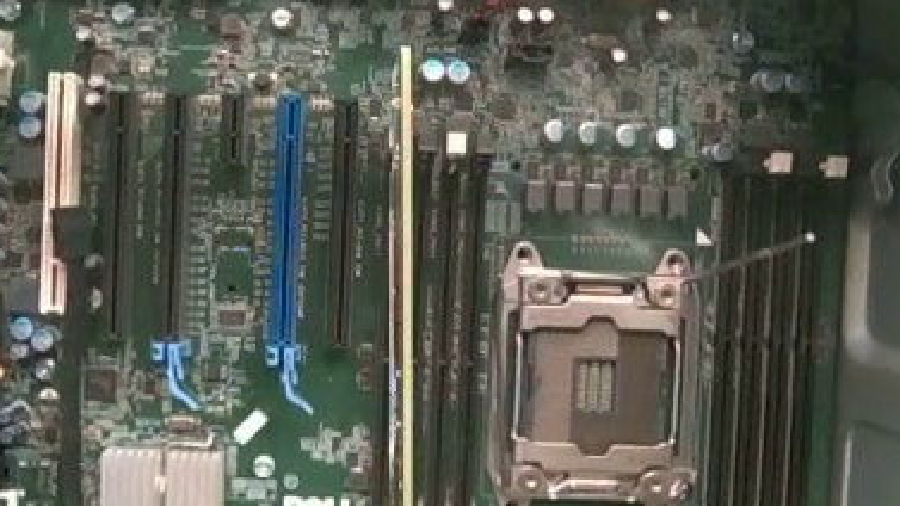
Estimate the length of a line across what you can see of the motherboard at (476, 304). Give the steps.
Actual size ≈ 30.8 cm
Endpoints: (5, 327), (837, 288)
Size in the image = sqrt((837 - 5)^2 + (327 - 288)^2) = 833 px
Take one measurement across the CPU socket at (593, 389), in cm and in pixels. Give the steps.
Actual size ≈ 8.3 cm
Endpoints: (590, 500), (597, 274)
Size in the image = sqrt((597 - 590)^2 + (500 - 274)^2) = 226 px
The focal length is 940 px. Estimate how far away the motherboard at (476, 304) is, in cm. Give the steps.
Depth = focal length * actual size / size in the image = 940 * 30.8 / 833 = 34.8 cm
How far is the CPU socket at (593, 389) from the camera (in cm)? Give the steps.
Depth = focal length * actual size / size in the image = 940 * 8.3 / 226 = 34.5 cm
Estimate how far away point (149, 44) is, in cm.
34.6
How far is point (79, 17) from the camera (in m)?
0.345
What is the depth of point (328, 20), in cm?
34.6
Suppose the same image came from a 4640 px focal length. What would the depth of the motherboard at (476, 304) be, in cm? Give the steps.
Depth = focal length * actual size / size in the image = 4640 * 30.8 / 833 = 171.6 cm
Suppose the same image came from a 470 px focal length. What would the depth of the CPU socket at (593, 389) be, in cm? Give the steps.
Depth = focal length * actual size / size in the image = 470 * 8.3 / 226 = 17.3 cm
